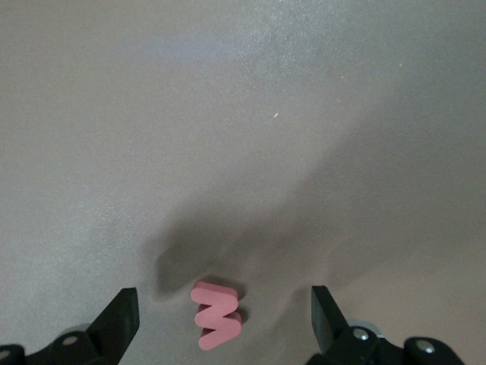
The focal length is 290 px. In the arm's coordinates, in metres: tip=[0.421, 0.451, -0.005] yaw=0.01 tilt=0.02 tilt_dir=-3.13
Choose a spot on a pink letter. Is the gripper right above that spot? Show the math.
Pink letter: at (219, 315)
Where the gripper would land: (225, 290)
Error right in the picture ≈ -0.002 m
Error up in the picture ≈ -0.010 m
Picture right, in the arm's axes = (cos(yaw), sin(yaw)) = (cos(0.01), sin(0.01)) = (1.000, 0.010)
Picture up, in the arm's axes = (-sin(yaw), cos(yaw)) = (-0.010, 1.000)
Move = error right × picture right + error up × picture up = -0.002 × (1.000, 0.010) + (-0.010) × (-0.010, 1.000) = (-0.002, -0.010) m
Target = tip + move = (0.421, 0.451) + (-0.002, -0.010) = (0.419, 0.441) m
Length of the move = √((-0.002)² + (-0.010)²) = 0.010 m
Lined up (within 0.02 m)? 0.010 < 0.02, so yes
